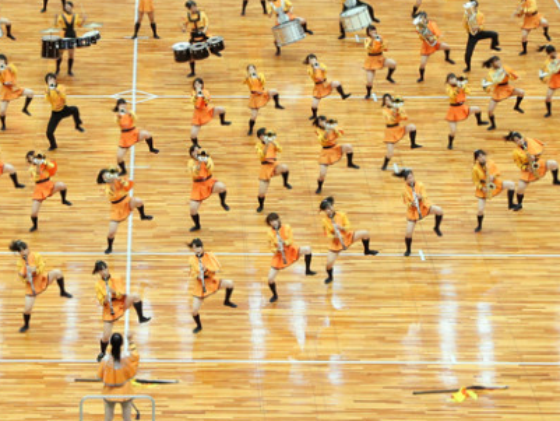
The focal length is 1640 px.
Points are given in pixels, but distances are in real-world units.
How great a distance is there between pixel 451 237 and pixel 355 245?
57.8 inches

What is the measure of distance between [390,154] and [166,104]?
439 centimetres

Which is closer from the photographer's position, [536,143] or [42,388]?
[42,388]

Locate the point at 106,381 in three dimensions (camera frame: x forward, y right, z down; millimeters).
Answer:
(18810, -1982, 1953)

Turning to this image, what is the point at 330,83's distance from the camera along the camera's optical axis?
28850 millimetres

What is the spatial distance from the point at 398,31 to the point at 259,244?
33.5 ft

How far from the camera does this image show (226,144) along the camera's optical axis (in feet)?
92.5

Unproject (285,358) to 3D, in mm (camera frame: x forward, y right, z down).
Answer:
(21563, 65, 1921)

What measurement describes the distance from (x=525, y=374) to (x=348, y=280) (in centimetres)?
339

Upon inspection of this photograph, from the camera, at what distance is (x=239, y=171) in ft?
89.1

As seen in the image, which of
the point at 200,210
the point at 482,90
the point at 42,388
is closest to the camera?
the point at 42,388

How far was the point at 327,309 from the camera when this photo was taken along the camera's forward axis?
22.9 metres

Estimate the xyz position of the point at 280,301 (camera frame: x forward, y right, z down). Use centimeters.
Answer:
(2314, -1, 127)

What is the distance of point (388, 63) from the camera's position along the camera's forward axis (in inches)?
1189

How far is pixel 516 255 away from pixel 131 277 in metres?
5.73

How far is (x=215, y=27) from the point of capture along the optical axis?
33.5m

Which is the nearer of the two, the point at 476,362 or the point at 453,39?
the point at 476,362

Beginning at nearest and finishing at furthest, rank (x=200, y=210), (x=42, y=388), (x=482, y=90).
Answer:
(x=42, y=388)
(x=200, y=210)
(x=482, y=90)

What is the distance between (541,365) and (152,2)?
15116 mm

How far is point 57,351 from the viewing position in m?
21.4

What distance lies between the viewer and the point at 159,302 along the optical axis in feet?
75.0

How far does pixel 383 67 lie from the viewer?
102ft

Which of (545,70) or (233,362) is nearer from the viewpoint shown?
(233,362)
